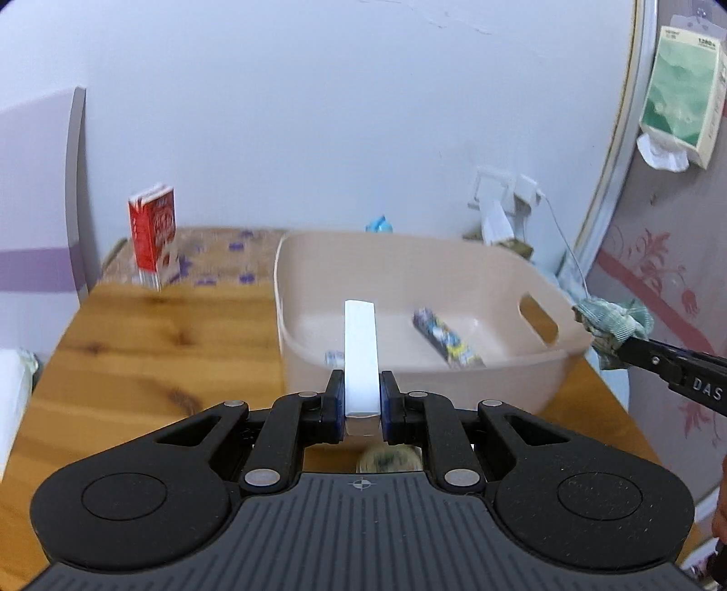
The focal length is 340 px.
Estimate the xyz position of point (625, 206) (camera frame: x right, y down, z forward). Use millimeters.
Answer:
(670, -232, 648)

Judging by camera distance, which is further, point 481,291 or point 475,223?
point 475,223

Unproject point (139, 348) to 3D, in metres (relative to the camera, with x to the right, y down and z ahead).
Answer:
(-0.248, 0.056, 0.315)

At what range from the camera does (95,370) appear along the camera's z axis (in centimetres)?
27.3

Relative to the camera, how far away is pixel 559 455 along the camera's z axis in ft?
0.200

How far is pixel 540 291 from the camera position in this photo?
36.0cm

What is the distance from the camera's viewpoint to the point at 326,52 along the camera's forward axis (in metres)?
0.452

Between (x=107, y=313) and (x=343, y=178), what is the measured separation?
0.452 metres

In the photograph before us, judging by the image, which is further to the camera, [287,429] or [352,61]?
[352,61]

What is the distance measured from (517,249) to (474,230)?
0.511 feet

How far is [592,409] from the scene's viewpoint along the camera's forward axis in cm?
34.8

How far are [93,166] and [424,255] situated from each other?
0.617m

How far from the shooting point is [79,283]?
18.80 inches

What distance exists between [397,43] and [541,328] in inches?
20.05

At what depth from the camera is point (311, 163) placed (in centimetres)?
56.6

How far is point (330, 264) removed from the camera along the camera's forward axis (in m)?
0.374

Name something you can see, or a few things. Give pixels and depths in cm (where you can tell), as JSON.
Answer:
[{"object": "red carton", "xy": [152, 236], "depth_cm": 36.1}, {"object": "small packet", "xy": [335, 358]}, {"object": "beige plastic basin", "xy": [509, 377], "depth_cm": 23.2}, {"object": "long white box", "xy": [360, 345], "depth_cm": 14.7}, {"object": "wooden table", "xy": [150, 354], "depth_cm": 31.2}, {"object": "colourful wrapped bar", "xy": [448, 338], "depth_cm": 38.0}]

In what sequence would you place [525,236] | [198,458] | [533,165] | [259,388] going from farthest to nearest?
1. [525,236]
2. [533,165]
3. [259,388]
4. [198,458]
